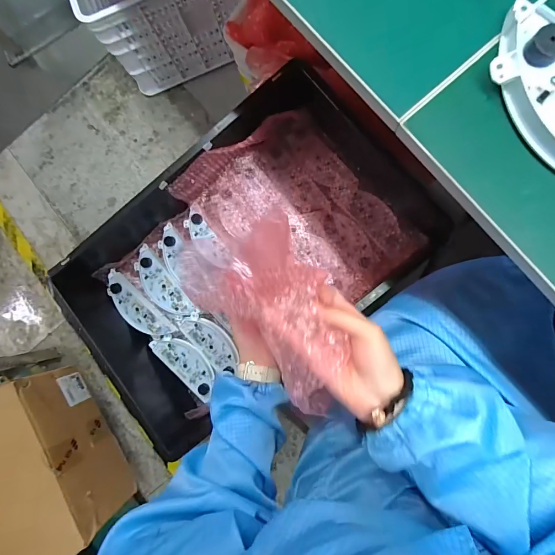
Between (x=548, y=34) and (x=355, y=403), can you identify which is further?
(x=355, y=403)

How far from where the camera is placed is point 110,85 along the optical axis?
1168mm

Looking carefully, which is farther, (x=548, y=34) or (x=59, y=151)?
(x=59, y=151)

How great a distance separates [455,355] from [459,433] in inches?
6.08

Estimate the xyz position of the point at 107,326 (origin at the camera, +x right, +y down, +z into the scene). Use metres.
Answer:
(-0.351, 0.101, 0.694)

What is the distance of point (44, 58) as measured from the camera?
126.6 cm

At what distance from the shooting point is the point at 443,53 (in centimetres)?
33.9

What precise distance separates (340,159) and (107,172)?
0.858 metres

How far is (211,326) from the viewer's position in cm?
68.6

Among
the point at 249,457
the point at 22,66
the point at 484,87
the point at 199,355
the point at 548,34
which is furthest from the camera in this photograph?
the point at 22,66

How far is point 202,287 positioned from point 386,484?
458 millimetres

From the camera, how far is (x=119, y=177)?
1128 millimetres

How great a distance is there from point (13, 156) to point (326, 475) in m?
1.444

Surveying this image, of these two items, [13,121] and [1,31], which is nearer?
[1,31]

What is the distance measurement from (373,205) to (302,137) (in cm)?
20.6

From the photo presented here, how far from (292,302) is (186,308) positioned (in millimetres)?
441

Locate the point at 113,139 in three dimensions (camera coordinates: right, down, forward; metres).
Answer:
(-0.556, -0.468, 1.141)

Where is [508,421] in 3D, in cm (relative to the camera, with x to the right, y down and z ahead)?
(19.7, 12.3, 28.7)

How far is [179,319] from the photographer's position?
0.703 meters

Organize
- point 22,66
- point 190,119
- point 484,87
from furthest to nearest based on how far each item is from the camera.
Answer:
1. point 22,66
2. point 190,119
3. point 484,87

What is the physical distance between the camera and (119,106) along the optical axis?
1.145m

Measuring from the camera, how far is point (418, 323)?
0.420 meters

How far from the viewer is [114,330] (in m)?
0.699
